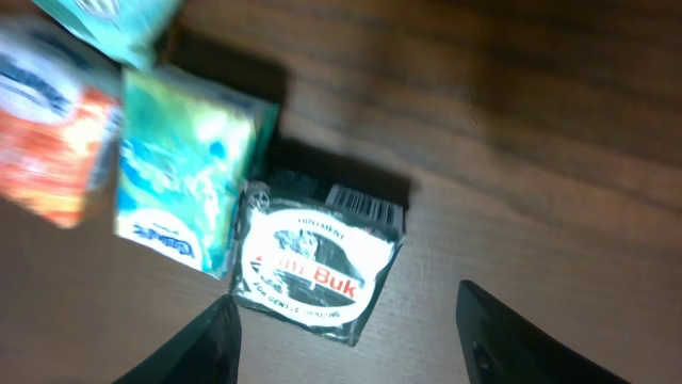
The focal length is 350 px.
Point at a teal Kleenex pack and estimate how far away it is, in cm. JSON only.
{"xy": [195, 133], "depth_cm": 11.7}
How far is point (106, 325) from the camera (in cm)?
21.6
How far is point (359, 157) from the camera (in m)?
0.142
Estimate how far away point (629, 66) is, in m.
0.113
